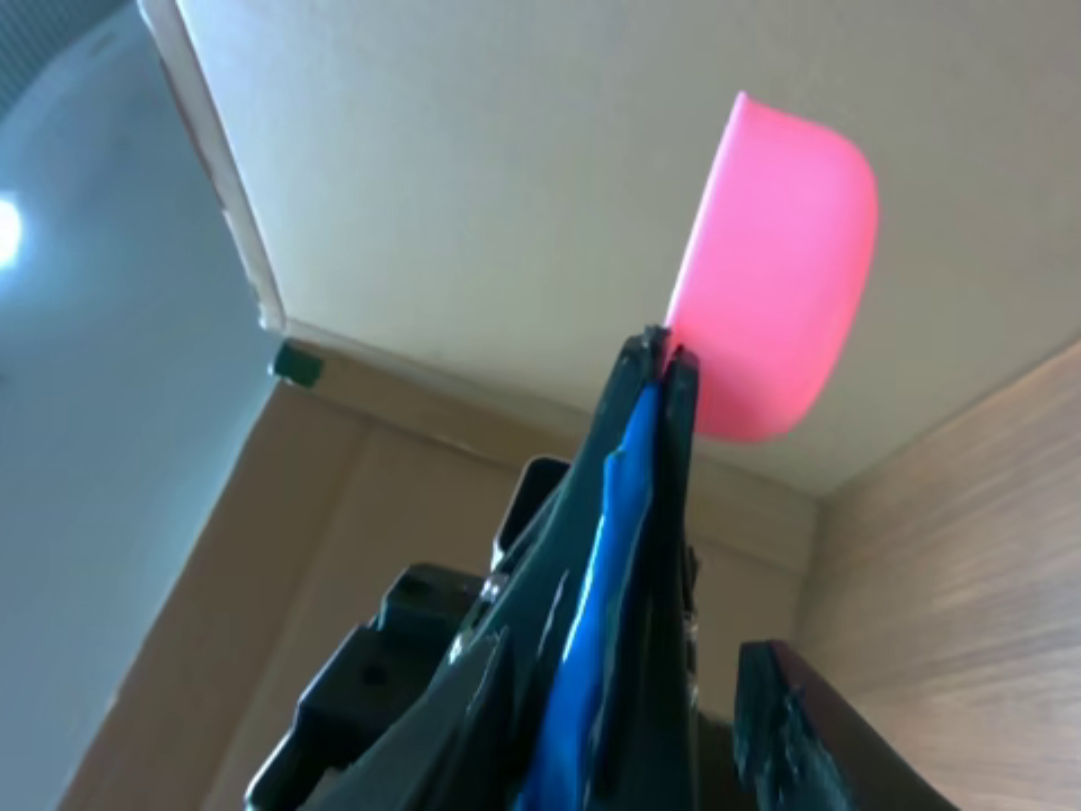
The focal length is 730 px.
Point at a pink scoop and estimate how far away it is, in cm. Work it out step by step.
Pixel: (782, 239)
Edges: (722, 437), (819, 125)
Span in pixels = √((819 - 722)² + (437 - 125)²) = 327 px
Actual span ≈ 6.1 cm
Depth = focal length × actual span / span in pixels = 730 × 6.1 / 327 = 13.6 cm
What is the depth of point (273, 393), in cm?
97.1
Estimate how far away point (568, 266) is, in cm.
69.5
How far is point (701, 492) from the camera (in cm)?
100.5
